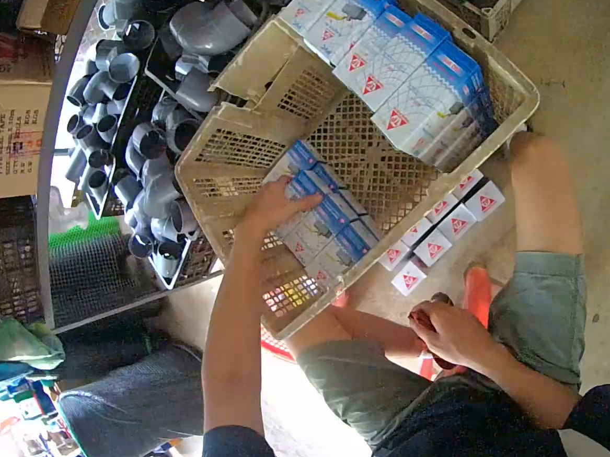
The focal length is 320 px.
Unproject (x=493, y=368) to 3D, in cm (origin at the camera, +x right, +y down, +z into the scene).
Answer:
(23.7, 18.9, 33.6)

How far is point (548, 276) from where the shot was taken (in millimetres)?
303

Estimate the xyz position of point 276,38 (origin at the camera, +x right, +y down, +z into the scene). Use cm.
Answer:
(-5.3, -30.5, 45.4)

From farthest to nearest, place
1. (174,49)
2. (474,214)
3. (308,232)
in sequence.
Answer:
(174,49) > (474,214) > (308,232)

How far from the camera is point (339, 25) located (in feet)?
1.150

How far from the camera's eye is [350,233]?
1.789 feet

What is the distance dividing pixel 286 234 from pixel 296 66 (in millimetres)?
308

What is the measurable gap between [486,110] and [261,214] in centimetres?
38.3

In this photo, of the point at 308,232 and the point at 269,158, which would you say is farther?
the point at 269,158

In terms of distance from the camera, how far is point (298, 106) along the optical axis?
615mm

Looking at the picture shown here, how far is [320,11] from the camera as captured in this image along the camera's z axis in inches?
14.09

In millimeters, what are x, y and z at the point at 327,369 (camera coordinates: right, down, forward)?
(35, 256, 542)

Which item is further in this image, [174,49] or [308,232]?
[174,49]

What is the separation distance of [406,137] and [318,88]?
13.68 inches

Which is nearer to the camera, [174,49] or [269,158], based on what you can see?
[269,158]

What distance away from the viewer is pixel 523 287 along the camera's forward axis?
1.109 ft

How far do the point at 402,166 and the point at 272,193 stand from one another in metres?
0.250

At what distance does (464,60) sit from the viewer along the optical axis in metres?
0.272

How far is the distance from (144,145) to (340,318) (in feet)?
2.505

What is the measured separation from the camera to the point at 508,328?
1.168ft

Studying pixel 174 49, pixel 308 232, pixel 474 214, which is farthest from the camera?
pixel 174 49

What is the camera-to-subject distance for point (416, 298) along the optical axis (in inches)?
35.78

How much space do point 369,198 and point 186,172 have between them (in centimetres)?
35.5
